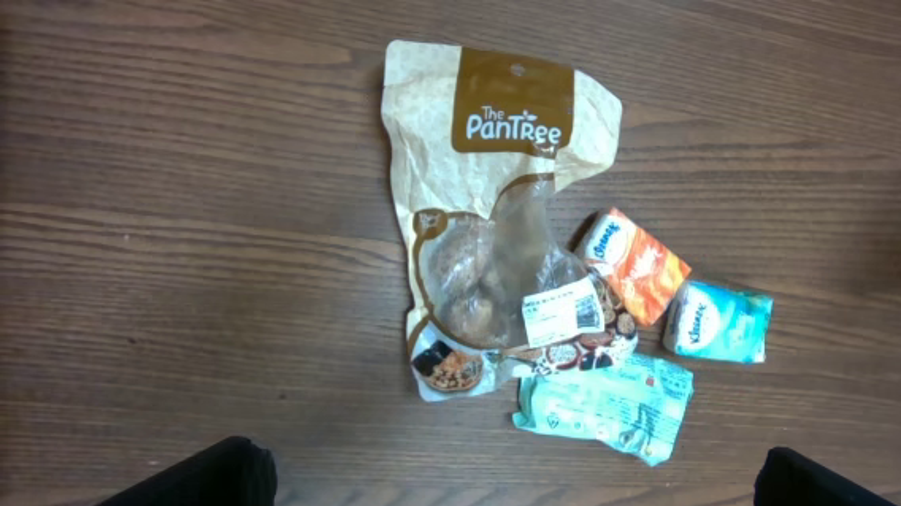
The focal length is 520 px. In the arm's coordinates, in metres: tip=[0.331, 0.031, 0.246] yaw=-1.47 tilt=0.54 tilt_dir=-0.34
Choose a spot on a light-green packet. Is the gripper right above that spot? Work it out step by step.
Light-green packet: pixel (614, 405)
Where the gripper would land: (413, 350)
Offset right in the picture: about 0.133 m
Offset up in the picture: about -0.038 m
Picture right, in the arm's axes = (cos(yaw), sin(yaw)) = (cos(-1.47), sin(-1.47)) = (0.101, -0.995)
Picture up, in the arm's axes = (-sin(yaw), cos(yaw)) = (0.995, 0.101)
Move = offset right * picture right + offset up * picture up = 0.133 * (0.101, -0.995) + (-0.038) * (0.995, 0.101) = (-0.024, -0.136) m
Goal = tip + move = (0.331, 0.031) + (-0.024, -0.136) = (0.307, -0.105) m
Length of the move = sqrt((-0.024)^2 + (-0.136)^2) = 0.138 m
Lined up (within 0.02 m)? 0.138 >= 0.02, so no
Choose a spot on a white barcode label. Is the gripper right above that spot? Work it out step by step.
White barcode label: pixel (562, 311)
Where the gripper would land: (413, 350)
Offset right in the picture: about 0.085 m
Offset up in the picture: about 0.026 m
Picture right, in the arm's axes = (cos(yaw), sin(yaw)) = (cos(-1.47), sin(-1.47)) = (0.101, -0.995)
Picture up, in the arm's axes = (-sin(yaw), cos(yaw)) = (0.995, 0.101)
Move = offset right * picture right + offset up * picture up = 0.085 * (0.101, -0.995) + 0.026 * (0.995, 0.101) = (0.034, -0.082) m
Goal = tip + move = (0.331, 0.031) + (0.034, -0.082) = (0.365, -0.051) m
Length of the move = sqrt(0.034^2 + (-0.082)^2) = 0.089 m
Lined up (within 0.02 m)? 0.089 >= 0.02, so no
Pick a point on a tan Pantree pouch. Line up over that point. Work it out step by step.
Tan Pantree pouch: pixel (502, 121)
Where the gripper would land: (413, 350)
Offset right in the picture: about 0.043 m
Offset up in the picture: about 0.131 m
Picture right, in the arm's axes = (cos(yaw), sin(yaw)) = (cos(-1.47), sin(-1.47)) = (0.101, -0.995)
Picture up, in the arm's axes = (-sin(yaw), cos(yaw)) = (0.995, 0.101)
Move = offset right * picture right + offset up * picture up = 0.043 * (0.101, -0.995) + 0.131 * (0.995, 0.101) = (0.135, -0.030) m
Goal = tip + move = (0.331, 0.031) + (0.135, -0.030) = (0.466, 0.001) m
Length of the move = sqrt(0.135^2 + (-0.030)^2) = 0.138 m
Lined up before the move (within 0.02 m)? 0.138 >= 0.02, so no
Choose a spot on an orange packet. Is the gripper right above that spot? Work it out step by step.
Orange packet: pixel (643, 270)
Where the gripper would land: (413, 350)
Offset right in the picture: about 0.153 m
Offset up in the picture: about 0.053 m
Picture right, in the arm's axes = (cos(yaw), sin(yaw)) = (cos(-1.47), sin(-1.47)) = (0.101, -0.995)
Picture up, in the arm's axes = (-sin(yaw), cos(yaw)) = (0.995, 0.101)
Move = offset right * picture right + offset up * picture up = 0.153 * (0.101, -0.995) + 0.053 * (0.995, 0.101) = (0.068, -0.147) m
Goal = tip + move = (0.331, 0.031) + (0.068, -0.147) = (0.399, -0.116) m
Length of the move = sqrt(0.068^2 + (-0.147)^2) = 0.162 m
Lined up (within 0.02 m)? 0.162 >= 0.02, so no
